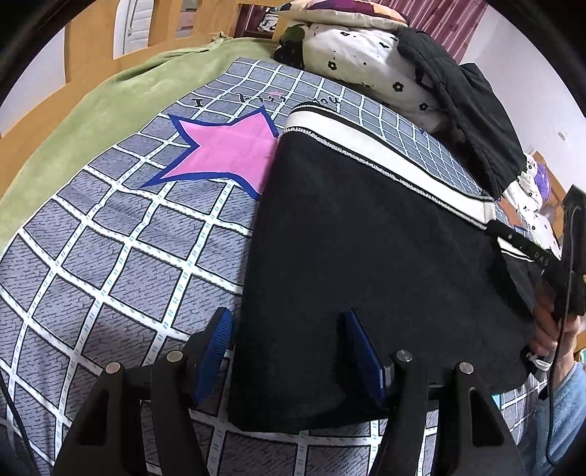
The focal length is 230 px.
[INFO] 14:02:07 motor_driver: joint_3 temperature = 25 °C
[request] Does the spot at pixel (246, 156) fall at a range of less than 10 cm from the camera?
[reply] No
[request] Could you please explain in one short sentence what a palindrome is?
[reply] A palindrome is a word or phrase that reads the same forwards and backwards.
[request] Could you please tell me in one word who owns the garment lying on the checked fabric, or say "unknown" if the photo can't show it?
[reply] Unknown
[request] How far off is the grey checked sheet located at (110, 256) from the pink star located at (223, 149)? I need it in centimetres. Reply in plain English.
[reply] Looks like 14 cm.
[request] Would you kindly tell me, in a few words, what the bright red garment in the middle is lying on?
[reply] The garment is black, on checked fabric.
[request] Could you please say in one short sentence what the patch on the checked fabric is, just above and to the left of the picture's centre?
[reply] It is a pink star with a dark blue border.
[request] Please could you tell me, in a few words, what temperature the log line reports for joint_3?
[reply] 25 °C
